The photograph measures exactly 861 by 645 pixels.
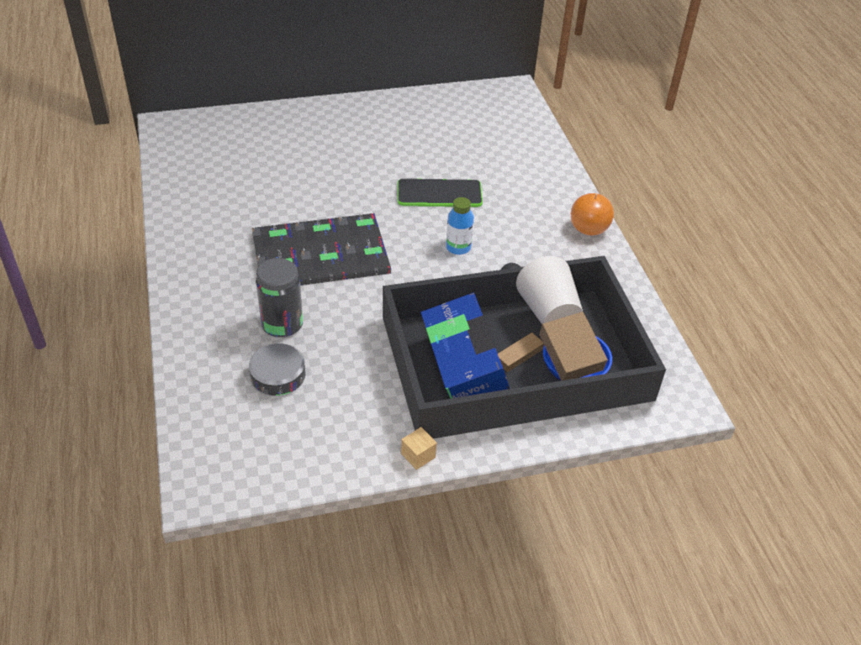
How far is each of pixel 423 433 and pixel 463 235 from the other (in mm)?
436

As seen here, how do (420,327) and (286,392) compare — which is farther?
(420,327)

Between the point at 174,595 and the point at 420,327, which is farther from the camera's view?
the point at 174,595

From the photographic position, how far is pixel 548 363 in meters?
1.504

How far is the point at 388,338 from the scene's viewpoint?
155.2cm

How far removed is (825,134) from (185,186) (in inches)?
87.29

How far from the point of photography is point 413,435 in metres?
1.377

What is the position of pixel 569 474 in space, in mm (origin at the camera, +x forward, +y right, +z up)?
(2143, 312, -342)

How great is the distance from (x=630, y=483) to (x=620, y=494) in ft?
0.131

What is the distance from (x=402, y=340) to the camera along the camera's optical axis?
1453 millimetres

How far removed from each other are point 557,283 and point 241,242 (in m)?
0.579

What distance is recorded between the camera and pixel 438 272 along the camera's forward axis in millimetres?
1672

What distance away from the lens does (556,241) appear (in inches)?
68.59

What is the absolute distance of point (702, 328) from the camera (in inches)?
97.63

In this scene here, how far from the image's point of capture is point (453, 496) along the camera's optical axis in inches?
82.31

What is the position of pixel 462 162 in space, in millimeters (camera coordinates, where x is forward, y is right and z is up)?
(1898, 63, 318)

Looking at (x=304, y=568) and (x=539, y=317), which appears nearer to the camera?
(x=539, y=317)
